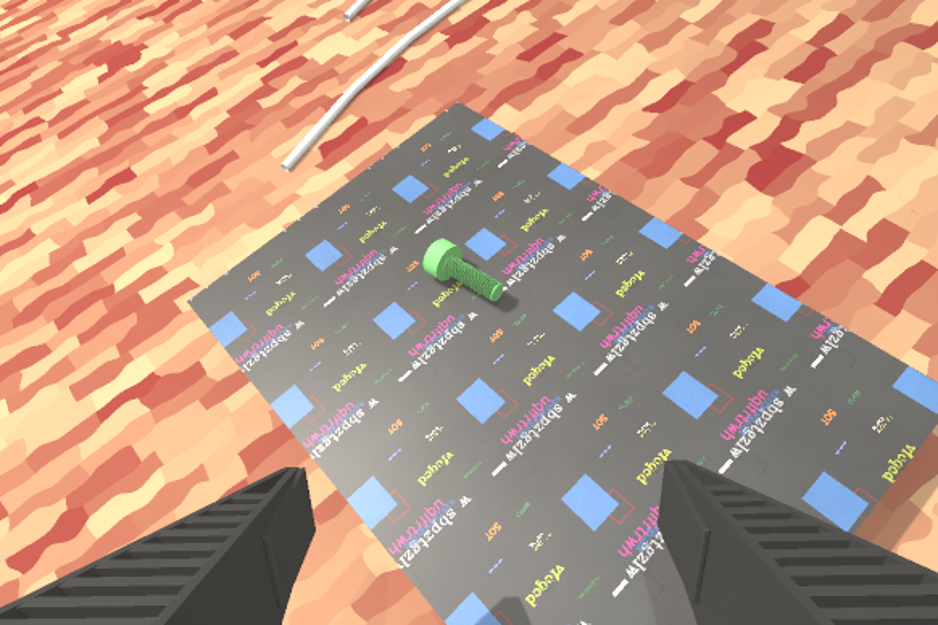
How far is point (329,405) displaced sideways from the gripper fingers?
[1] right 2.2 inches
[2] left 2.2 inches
[2] left 2.2 inches
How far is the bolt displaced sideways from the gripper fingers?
left 0.5 inches
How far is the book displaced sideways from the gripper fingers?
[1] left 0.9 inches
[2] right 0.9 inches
[2] right 0.9 inches
